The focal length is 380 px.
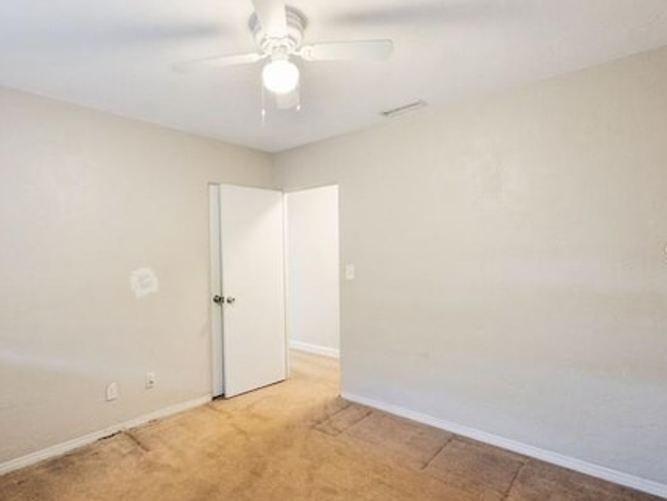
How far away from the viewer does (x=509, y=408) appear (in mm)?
2810

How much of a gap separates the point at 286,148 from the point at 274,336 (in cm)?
199

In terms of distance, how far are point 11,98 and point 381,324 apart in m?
3.21

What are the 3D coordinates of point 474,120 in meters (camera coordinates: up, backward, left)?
(0.94, -2.92, -0.99)

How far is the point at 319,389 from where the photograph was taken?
3.83 meters

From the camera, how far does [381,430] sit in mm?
3005

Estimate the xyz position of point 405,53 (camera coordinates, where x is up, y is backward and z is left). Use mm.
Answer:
(1094, -2195, -375)

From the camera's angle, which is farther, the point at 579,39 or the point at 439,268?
the point at 439,268

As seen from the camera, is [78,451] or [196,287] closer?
[78,451]

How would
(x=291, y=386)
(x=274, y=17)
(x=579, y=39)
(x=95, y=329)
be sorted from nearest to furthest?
(x=274, y=17)
(x=579, y=39)
(x=95, y=329)
(x=291, y=386)

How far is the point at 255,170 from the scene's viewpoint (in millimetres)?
3907

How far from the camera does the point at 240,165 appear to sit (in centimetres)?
374

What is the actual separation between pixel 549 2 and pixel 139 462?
340cm

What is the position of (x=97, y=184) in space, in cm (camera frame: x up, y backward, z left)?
(50, -264, 179)

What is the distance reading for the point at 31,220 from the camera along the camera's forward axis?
7.53ft

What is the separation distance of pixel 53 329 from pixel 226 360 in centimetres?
152

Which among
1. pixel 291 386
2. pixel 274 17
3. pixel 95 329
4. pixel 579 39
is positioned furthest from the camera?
pixel 291 386

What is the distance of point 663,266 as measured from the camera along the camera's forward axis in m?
2.34

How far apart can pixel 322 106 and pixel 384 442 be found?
251 cm

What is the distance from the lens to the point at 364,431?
296cm

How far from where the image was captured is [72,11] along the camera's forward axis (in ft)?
5.11

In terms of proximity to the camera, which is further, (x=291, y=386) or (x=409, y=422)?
(x=291, y=386)

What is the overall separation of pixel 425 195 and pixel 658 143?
52.6 inches
